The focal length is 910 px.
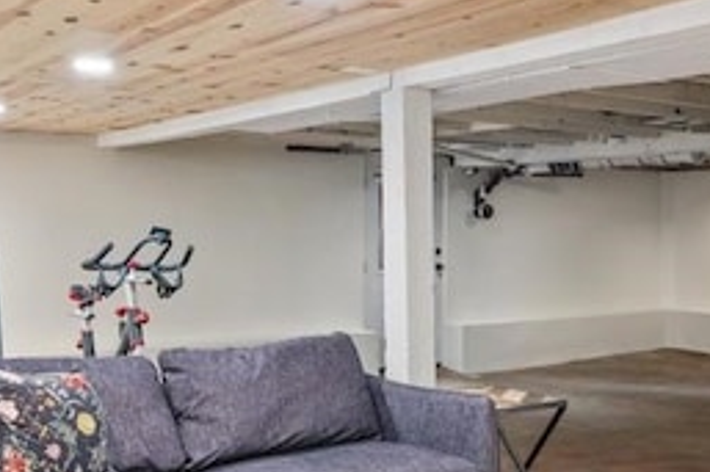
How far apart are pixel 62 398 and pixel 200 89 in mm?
2148

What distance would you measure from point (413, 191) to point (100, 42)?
1.46 m

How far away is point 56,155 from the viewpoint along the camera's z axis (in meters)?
6.65

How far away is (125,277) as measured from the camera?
17.8 ft

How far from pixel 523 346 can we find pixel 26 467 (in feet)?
23.4

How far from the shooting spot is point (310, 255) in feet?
26.0

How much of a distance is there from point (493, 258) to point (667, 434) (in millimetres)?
3464

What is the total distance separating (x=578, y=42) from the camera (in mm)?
3318

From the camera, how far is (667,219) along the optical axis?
1086cm

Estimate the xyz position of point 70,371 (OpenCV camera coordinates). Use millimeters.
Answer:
(-1018, 483, 3178)

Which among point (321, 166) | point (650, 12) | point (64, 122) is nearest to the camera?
point (650, 12)

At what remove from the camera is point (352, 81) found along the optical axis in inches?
171

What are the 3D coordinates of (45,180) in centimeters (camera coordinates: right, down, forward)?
(-230, -41, 660)

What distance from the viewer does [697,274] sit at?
34.7 ft

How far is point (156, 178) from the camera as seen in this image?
7.08 metres

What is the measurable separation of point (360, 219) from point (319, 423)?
4829 millimetres

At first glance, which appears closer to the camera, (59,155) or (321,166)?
(59,155)

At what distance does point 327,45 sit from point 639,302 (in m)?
7.99

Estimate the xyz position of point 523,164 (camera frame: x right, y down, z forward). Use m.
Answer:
(1.55, -0.67, 8.55)

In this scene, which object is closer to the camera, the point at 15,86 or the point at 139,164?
the point at 15,86

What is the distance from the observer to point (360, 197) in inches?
325

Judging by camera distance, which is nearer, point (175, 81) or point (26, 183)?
point (175, 81)

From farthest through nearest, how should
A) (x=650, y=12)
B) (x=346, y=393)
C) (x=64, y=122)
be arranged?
1. (x=64, y=122)
2. (x=346, y=393)
3. (x=650, y=12)
